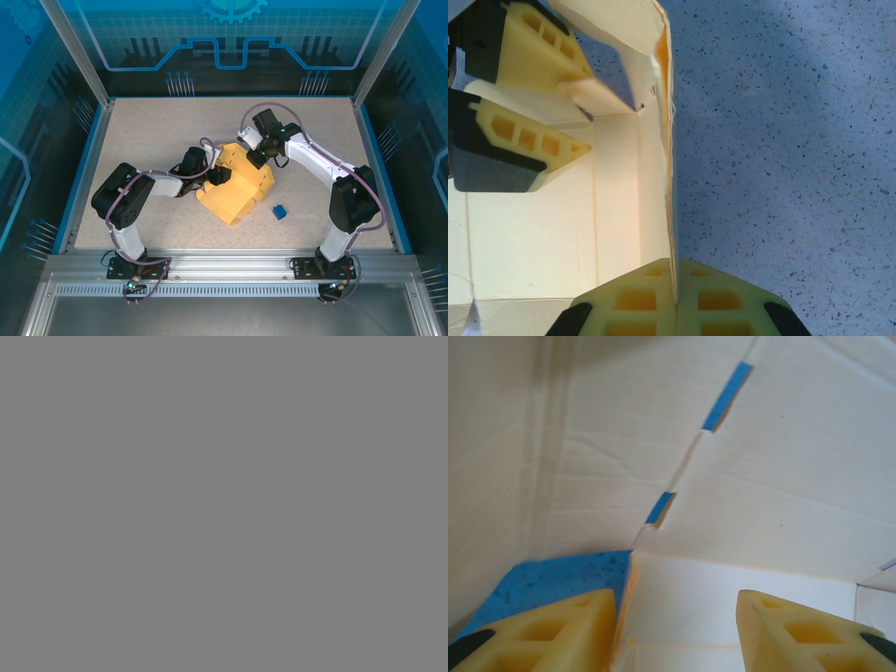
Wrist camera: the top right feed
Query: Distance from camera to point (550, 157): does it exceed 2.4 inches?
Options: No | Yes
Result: Yes
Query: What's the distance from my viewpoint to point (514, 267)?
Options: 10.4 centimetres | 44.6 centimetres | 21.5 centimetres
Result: 21.5 centimetres
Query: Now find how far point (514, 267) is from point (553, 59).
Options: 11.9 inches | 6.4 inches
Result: 6.4 inches
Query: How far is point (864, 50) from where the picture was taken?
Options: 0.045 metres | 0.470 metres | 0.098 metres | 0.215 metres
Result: 0.215 metres
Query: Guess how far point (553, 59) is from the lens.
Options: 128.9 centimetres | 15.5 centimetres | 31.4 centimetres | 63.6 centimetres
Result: 15.5 centimetres
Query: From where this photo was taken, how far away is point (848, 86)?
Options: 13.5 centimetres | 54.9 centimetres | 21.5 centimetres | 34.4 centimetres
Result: 21.5 centimetres
